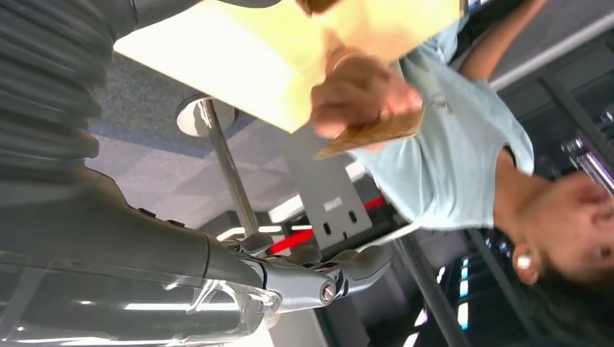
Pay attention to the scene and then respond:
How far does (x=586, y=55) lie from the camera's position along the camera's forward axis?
3.20 metres

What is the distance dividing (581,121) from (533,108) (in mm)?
433

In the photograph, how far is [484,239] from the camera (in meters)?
3.12

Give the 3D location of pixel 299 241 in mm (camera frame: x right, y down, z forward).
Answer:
(-28, 278, 1352)

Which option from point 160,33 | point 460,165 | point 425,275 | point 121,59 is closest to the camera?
point 160,33

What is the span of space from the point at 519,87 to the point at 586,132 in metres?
0.77

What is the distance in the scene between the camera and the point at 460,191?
1.925 feet

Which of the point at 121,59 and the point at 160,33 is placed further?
the point at 121,59

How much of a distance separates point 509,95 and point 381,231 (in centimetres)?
320.5

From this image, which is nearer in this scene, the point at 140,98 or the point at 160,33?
the point at 160,33

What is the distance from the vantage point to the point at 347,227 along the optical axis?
105.8cm

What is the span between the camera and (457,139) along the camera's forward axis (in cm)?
59.3

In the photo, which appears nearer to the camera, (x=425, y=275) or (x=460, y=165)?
(x=460, y=165)

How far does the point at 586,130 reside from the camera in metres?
3.11

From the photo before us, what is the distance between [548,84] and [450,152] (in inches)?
142.89

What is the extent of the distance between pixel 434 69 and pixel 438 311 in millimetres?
2953

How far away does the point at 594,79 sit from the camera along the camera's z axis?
10.385ft

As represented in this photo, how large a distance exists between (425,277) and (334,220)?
2.46 m

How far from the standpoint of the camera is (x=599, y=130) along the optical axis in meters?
3.08

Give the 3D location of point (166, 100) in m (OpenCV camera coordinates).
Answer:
(-0.672, -0.374, 1.493)

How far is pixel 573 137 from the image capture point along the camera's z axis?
124.06 inches

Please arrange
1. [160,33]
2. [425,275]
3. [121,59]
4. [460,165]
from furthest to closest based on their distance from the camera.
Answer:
[425,275]
[121,59]
[460,165]
[160,33]

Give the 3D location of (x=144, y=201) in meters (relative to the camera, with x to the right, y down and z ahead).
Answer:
(-1.147, 0.168, 2.205)
